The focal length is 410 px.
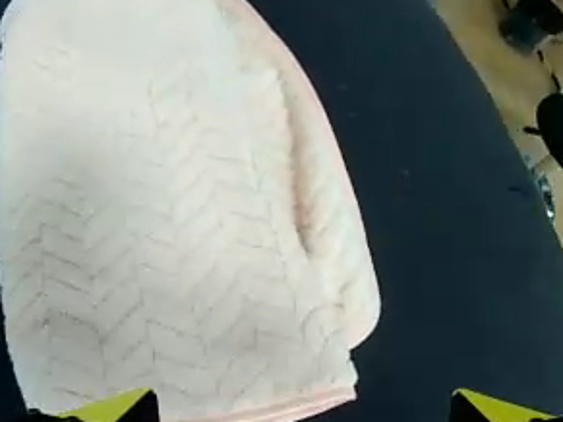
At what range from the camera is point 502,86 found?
1.370 metres

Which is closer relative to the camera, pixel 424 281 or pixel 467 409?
pixel 467 409

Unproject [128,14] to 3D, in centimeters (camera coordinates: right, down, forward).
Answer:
(-11.5, -14.9, 26.5)

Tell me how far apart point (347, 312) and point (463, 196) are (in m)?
0.133

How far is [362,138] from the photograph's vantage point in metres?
0.294

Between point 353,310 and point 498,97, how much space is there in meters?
1.433

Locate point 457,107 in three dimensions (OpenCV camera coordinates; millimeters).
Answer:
(150, -93, 323)

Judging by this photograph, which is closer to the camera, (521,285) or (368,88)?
(521,285)

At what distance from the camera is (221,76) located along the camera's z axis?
0.900 feet

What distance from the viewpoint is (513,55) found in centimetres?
147.4

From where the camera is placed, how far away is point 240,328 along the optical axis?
0.673 ft

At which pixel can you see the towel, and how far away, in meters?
(167,213), 0.227 meters

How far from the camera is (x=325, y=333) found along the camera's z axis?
21.2 cm

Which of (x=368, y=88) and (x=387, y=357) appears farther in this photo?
(x=368, y=88)

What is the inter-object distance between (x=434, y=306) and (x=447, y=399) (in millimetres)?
61

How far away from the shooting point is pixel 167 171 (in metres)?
0.237

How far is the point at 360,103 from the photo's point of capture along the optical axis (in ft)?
1.011

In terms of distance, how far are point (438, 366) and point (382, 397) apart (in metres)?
0.043
